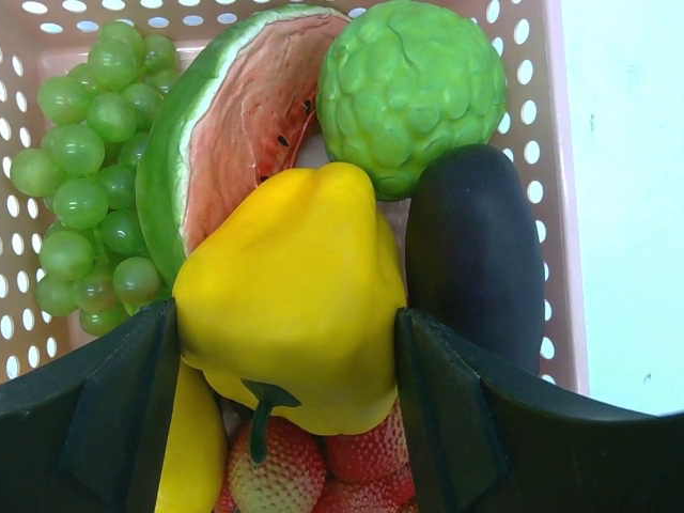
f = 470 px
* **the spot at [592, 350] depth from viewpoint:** 0.27m
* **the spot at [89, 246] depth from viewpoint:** 0.16m
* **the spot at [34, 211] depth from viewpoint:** 0.18m
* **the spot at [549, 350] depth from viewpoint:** 0.18m
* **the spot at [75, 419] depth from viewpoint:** 0.07m
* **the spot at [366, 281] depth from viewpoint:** 0.12m
